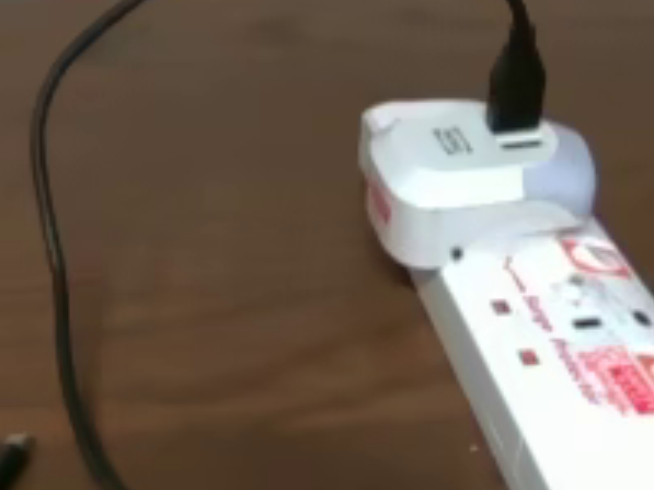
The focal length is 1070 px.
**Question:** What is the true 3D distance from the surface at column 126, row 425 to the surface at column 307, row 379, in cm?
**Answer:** 5.9

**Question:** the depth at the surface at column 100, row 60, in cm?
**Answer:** 51.5

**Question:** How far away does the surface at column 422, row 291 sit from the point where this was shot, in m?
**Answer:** 0.372

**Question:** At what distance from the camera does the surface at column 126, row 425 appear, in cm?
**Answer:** 32.7

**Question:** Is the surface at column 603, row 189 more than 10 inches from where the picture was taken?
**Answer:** Yes.

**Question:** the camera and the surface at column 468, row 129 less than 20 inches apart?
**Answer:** Yes.

